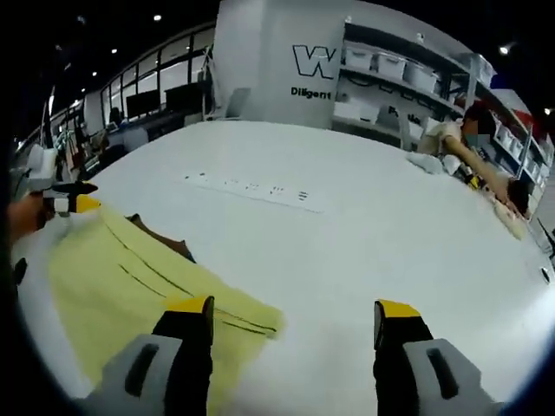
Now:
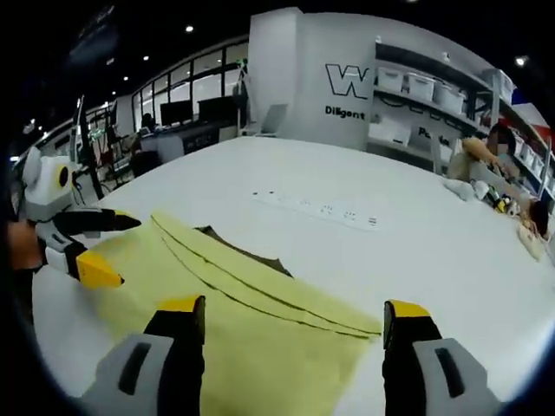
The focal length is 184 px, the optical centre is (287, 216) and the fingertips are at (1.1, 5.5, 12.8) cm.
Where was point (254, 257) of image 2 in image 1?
[164, 241]
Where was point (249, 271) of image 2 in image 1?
[156, 256]
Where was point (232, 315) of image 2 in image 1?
[140, 300]
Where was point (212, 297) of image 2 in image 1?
[127, 283]
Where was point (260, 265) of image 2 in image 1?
[168, 249]
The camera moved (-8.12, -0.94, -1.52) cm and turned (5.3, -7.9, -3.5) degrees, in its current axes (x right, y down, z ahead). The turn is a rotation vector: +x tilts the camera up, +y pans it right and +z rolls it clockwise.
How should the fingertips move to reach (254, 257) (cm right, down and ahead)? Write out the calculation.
Same point in image 1: (164, 241)
Lens distortion: too large to triangulate
Depth by eye ~ 21.5 cm
Right of the camera ~ -3.9 cm
Down from the camera ~ 5.0 cm
Offset = (right, down, depth) - fingertips = (-3.9, 5.0, 21.5) - (1.1, 5.5, 12.8) = (-5.0, -0.5, 8.7) cm
Would the fingertips close on that exact spot? no
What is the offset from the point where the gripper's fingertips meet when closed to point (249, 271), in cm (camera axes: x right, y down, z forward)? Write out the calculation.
Same point in image 1: (156, 256)
Lens distortion: too large to triangulate
Depth by eye ~ 18.6 cm
Right of the camera ~ -4.0 cm
Down from the camera ~ 5.8 cm
Offset = (right, down, depth) - fingertips = (-4.0, 5.8, 18.6) - (1.1, 5.5, 12.8) = (-5.1, 0.3, 5.8) cm
Would the fingertips close on that exact spot? no
